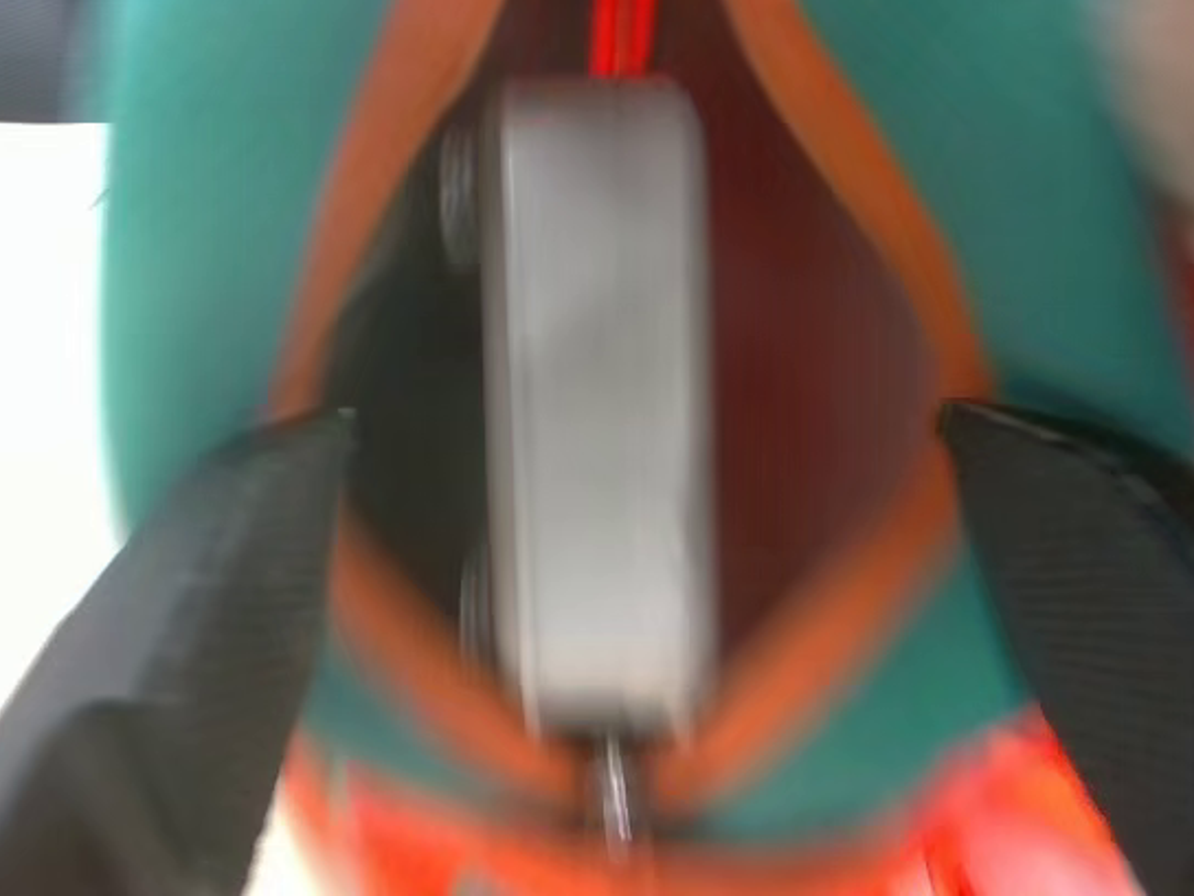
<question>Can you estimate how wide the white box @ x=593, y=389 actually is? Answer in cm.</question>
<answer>2.5 cm</answer>
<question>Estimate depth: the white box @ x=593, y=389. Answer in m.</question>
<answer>0.095 m</answer>
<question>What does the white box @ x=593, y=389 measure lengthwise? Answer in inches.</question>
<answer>3.0 in</answer>
